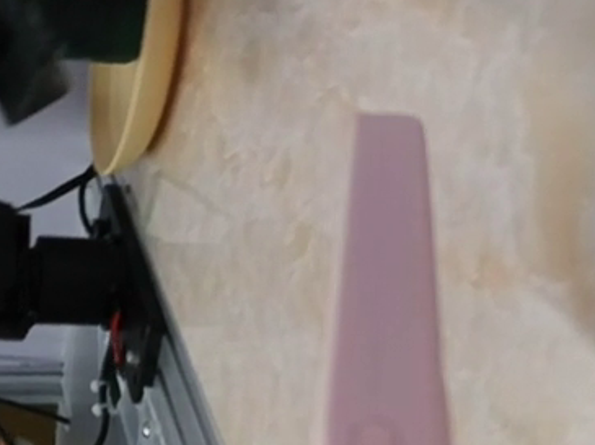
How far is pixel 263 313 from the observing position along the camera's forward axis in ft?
1.196

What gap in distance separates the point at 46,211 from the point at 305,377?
54.3 centimetres

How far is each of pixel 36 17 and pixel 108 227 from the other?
0.475 metres

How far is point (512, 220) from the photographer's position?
0.685ft

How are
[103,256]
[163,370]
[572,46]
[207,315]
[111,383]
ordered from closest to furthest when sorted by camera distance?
[572,46]
[207,315]
[163,370]
[103,256]
[111,383]

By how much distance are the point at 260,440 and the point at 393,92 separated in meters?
0.172

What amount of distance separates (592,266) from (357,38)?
0.480 feet

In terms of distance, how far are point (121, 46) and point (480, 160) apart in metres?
0.418

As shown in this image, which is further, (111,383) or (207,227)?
(111,383)

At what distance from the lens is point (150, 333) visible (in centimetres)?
51.4

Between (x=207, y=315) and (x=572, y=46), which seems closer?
(x=572, y=46)

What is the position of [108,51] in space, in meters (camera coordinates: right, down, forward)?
(-0.136, -0.122, 0.588)

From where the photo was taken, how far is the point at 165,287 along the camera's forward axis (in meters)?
0.521

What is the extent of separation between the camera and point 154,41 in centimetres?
49.2

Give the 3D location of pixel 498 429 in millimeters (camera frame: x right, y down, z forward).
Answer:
(52, 54, 207)

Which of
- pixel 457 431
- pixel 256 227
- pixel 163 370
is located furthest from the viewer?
pixel 163 370

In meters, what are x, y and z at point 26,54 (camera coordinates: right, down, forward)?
(-0.064, -0.039, 0.191)

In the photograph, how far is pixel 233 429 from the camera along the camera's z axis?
15.42 inches

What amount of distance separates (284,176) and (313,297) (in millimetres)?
60

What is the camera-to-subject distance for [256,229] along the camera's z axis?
1.241 feet

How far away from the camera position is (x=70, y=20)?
0.561 meters

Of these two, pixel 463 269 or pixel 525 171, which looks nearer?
pixel 525 171

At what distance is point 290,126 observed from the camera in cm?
34.8
